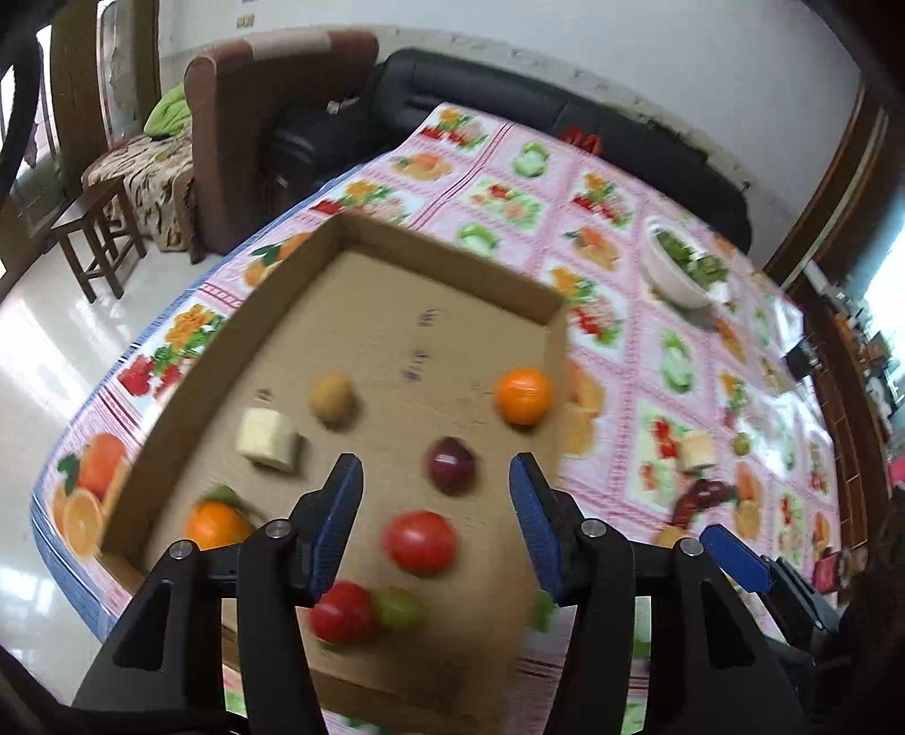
the depth move for the cardboard box seen at x=425, y=323 to reach the fruit-print cloth seen at x=482, y=182, relative to the camera, is farther
Horizontally in the image, the tan round fruit seen at x=331, y=394 is, relative to the orange seen at x=523, y=391, to the left.
direction to move the tan round fruit seen at x=331, y=394 to reach the fruit-print cloth seen at x=482, y=182, left or right: right
the tan round fruit seen at x=331, y=394 is the destination; in depth from the camera, the fruit-print cloth seen at x=482, y=182 goes closer
Pushing the fruit-print cloth seen at x=482, y=182 to the orange seen at x=523, y=391 moves it, in depth from the camera, closer
In this shot, the vertical image direction of the cardboard box seen at x=425, y=323 with respect to the fruit-print cloth seen at x=482, y=182 is down.
